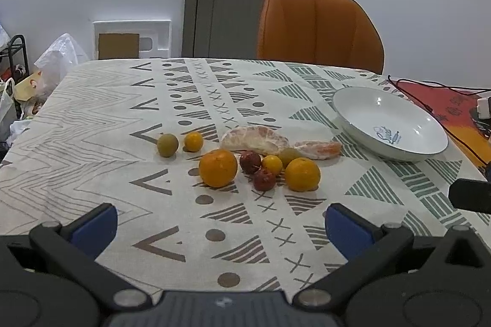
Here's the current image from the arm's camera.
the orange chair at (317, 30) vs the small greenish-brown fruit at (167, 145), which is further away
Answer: The orange chair.
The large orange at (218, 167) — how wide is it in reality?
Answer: 4.1 centimeters.
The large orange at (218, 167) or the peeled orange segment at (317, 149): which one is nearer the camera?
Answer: The large orange.
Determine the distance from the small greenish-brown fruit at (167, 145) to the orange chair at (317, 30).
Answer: 77.7 centimeters.
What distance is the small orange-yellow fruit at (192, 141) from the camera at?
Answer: 37.7 centimeters.
